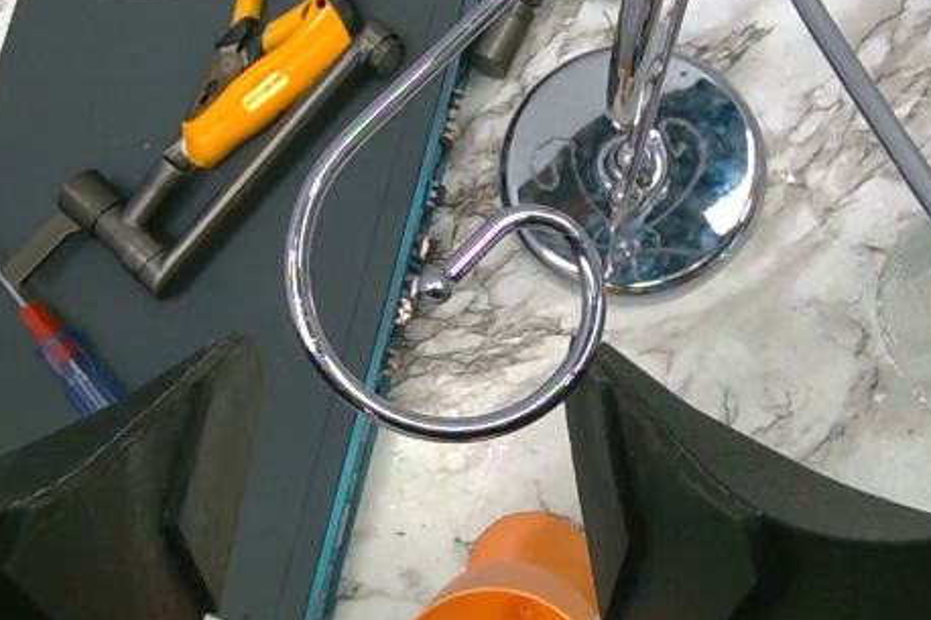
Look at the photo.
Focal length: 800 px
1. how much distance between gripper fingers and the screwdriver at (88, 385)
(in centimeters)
35.2
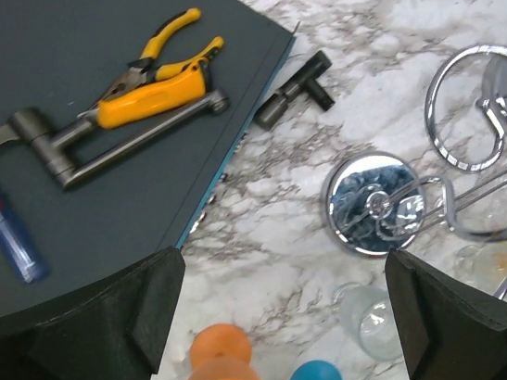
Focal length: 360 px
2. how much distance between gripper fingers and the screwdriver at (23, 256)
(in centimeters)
34.1
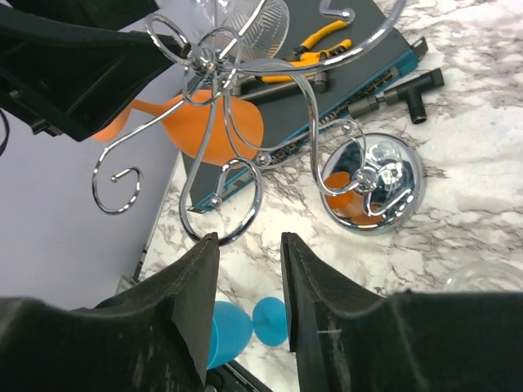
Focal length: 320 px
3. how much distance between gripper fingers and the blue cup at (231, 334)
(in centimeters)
27.8
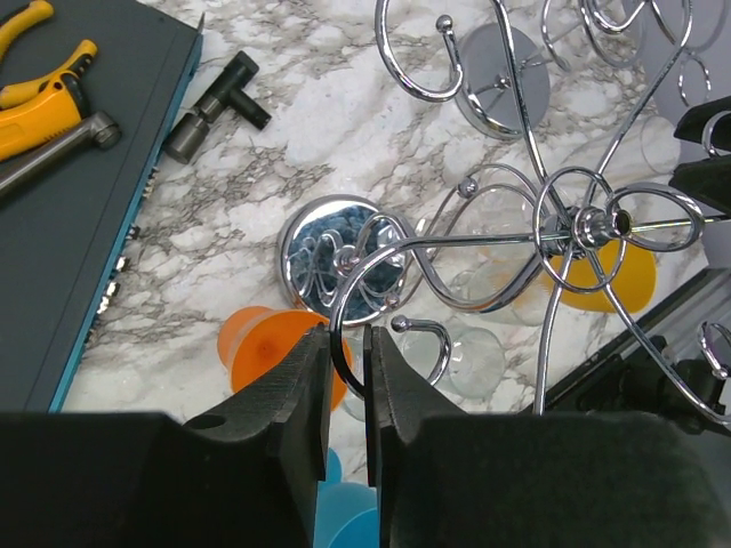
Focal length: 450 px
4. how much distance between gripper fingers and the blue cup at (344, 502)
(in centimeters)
24.6
